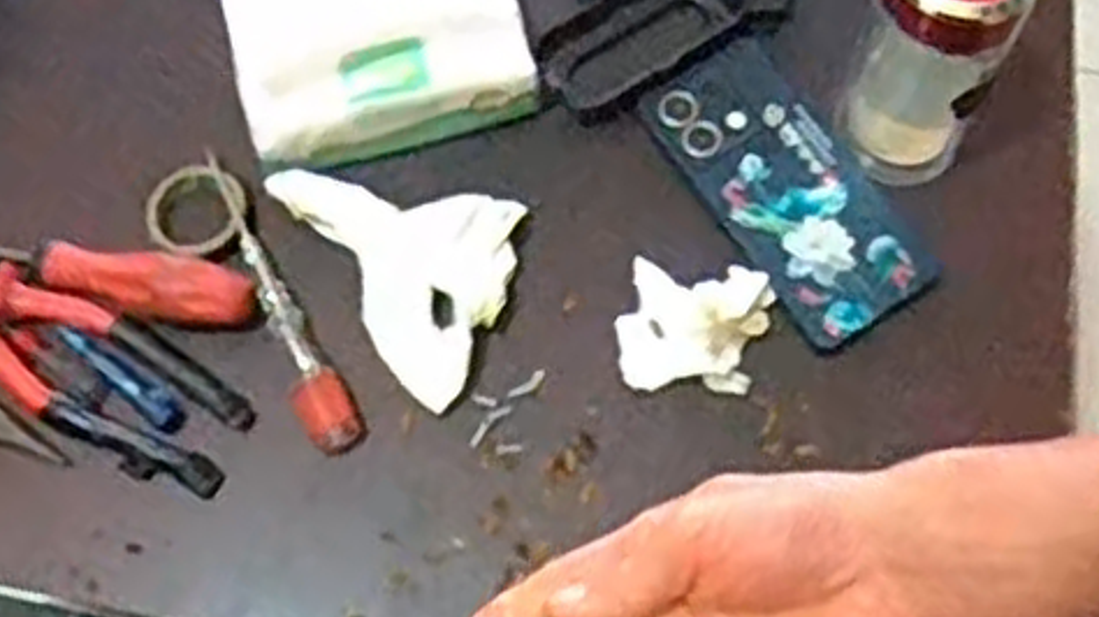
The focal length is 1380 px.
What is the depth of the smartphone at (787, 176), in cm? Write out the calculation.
Edges: (690, 67), (883, 319)
Physical size parallel to the image plane ~ 16.0 cm
Size in the image = sqrt((883 - 690)**2 + (319 - 67)**2) = 317 px
Depth = focal length * physical size / size in the image = 1380 * 16.0 / 317 = 69.7 cm
